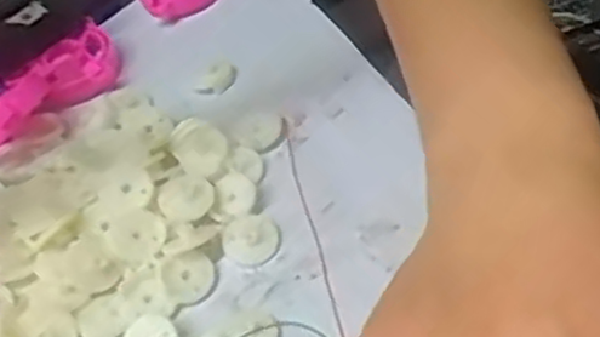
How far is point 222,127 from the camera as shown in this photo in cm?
41.4

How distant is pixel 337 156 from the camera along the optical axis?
40.2 cm

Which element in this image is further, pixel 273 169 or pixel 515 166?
pixel 273 169

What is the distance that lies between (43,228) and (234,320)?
93 mm

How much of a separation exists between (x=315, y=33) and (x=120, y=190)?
142 mm

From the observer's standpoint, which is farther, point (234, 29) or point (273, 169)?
point (234, 29)

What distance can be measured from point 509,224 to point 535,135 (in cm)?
3.4

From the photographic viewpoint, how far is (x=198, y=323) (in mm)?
359

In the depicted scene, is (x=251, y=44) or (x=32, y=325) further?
(x=251, y=44)

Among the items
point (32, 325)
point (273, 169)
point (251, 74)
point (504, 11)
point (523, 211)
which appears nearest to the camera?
point (523, 211)

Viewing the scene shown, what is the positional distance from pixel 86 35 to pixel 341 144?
0.538 ft

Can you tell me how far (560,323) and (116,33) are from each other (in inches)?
13.80

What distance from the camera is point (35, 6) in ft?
1.512

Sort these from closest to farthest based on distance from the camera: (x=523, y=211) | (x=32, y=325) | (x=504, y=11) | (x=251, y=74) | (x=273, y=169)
(x=523, y=211), (x=504, y=11), (x=32, y=325), (x=273, y=169), (x=251, y=74)

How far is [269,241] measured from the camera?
1.224 ft

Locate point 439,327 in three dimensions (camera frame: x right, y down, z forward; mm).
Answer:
(38, 43, 224)

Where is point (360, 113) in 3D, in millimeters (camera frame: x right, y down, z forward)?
(31, -28, 418)

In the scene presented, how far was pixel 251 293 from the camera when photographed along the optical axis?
362mm

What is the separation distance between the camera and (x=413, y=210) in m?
0.370

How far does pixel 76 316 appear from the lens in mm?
363

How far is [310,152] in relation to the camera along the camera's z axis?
0.407 metres

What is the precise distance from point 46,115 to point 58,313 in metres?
0.122

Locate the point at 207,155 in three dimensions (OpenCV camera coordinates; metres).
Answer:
(-0.041, -0.007, 0.400)
